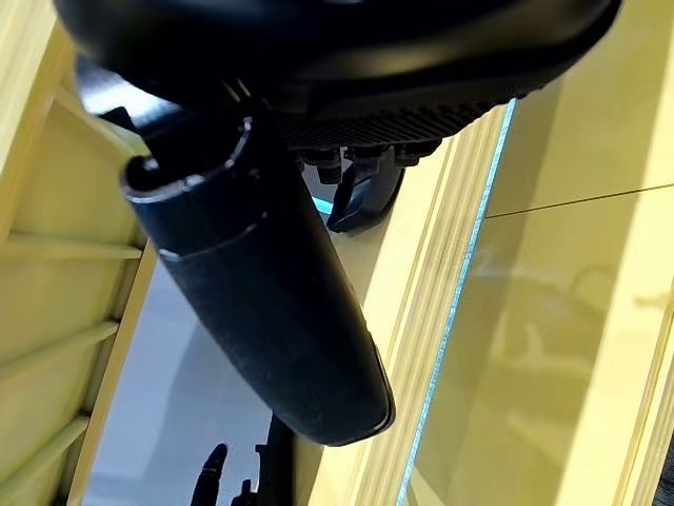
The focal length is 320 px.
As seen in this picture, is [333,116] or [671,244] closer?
[333,116]

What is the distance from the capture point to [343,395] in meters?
0.082

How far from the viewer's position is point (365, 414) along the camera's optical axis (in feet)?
0.299

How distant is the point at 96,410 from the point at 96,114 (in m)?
0.830

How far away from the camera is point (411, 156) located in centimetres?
11.3

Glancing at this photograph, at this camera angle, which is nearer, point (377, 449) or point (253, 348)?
point (253, 348)

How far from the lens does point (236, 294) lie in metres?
0.059

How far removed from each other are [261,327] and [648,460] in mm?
546

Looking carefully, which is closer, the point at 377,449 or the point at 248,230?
the point at 248,230

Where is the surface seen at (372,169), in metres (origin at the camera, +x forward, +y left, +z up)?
(0.127, -0.015, 0.037)

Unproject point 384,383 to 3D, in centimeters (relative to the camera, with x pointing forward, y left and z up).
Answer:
(9.9, -1.5, -3.8)

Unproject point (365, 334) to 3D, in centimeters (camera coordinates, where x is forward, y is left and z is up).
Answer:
(8.4, -0.8, -1.9)

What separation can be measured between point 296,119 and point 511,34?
3.6cm

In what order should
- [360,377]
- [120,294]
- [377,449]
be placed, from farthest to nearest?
[120,294] → [377,449] → [360,377]

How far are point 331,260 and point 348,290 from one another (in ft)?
0.036

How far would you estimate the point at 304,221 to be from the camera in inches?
2.41

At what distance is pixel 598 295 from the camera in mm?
501

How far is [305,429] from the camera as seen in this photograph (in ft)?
0.293

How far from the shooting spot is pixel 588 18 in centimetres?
4.8

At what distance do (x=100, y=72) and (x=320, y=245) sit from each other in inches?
1.73

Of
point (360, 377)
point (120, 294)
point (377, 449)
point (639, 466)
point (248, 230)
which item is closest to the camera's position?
point (248, 230)

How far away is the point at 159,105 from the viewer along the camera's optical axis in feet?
0.159
